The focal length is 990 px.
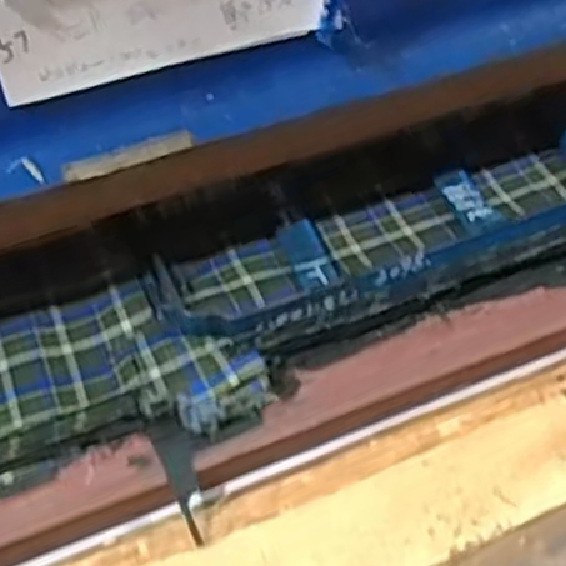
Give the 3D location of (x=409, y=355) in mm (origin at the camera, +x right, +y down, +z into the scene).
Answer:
(66, 38, 512)

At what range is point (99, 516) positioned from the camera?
1.562 ft

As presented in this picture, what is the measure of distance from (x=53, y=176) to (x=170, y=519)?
175 millimetres

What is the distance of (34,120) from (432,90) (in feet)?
0.634

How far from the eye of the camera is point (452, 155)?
1.983ft

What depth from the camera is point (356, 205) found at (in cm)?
57.0

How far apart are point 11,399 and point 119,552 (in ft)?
0.298

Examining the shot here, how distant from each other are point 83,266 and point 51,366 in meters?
0.063

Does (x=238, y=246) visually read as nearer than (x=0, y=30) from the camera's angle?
No

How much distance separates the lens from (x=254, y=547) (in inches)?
19.03

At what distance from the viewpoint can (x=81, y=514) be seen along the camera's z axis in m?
0.473

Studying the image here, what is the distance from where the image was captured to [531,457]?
503 mm

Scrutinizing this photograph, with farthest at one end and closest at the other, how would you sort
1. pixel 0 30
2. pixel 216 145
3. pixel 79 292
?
1. pixel 79 292
2. pixel 216 145
3. pixel 0 30

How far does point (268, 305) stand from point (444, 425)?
112mm

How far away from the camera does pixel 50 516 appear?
473mm

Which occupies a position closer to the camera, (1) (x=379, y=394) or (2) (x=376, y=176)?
(1) (x=379, y=394)

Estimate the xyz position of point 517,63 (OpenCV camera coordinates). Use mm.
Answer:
(121, -114, 499)

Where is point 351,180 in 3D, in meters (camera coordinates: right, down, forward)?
(0.041, -0.061, 0.581)

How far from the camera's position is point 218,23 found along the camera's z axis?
0.447m

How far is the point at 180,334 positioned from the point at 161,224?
0.078m

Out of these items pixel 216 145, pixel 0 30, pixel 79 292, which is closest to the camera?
pixel 0 30

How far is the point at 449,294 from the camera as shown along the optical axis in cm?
53.0

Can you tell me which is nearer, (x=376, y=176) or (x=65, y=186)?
(x=65, y=186)
